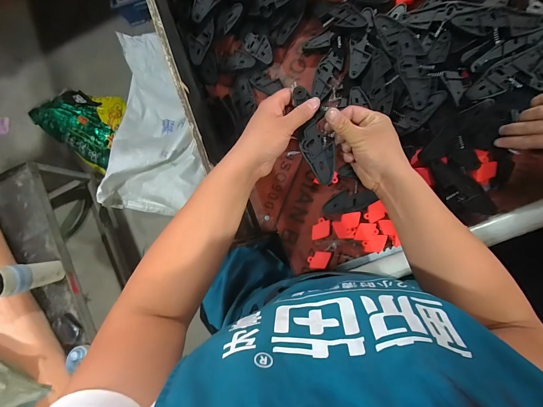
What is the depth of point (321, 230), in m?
0.49
